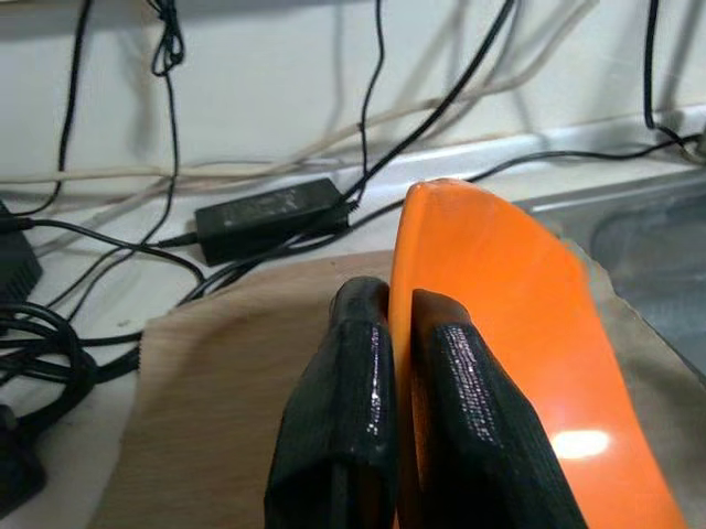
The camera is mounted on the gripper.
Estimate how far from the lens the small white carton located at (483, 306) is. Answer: Not visible
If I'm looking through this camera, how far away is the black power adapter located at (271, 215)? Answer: 39.7 centimeters
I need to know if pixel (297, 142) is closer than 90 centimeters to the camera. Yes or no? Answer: Yes
